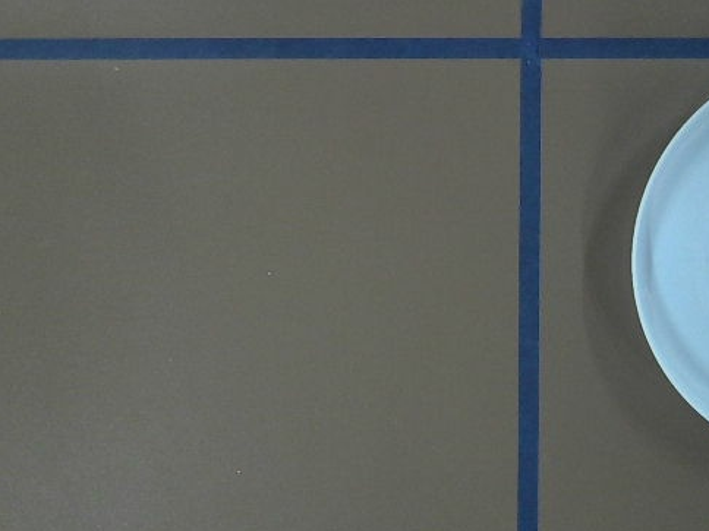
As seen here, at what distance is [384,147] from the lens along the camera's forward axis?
1.077 ft

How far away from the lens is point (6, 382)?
353 mm

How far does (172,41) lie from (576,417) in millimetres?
268

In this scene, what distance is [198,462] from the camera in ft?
1.148

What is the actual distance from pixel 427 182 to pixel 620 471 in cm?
17.0

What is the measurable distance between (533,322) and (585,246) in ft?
0.145

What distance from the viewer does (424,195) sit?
1.078 feet

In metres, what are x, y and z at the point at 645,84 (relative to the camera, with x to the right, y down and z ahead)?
(0.137, -0.086, 0.316)

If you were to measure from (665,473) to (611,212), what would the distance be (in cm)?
13.0

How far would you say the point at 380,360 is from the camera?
337mm

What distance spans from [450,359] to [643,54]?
0.565ft

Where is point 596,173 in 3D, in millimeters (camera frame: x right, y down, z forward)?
(115, -44, 321)

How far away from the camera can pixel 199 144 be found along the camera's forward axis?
33.6cm

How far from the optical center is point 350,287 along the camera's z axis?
335 millimetres

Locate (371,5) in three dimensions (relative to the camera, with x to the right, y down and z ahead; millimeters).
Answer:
(8, -124, 323)

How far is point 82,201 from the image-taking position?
1.127 ft

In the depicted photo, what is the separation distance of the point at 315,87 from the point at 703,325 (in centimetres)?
21.8

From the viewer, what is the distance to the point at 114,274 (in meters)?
0.345
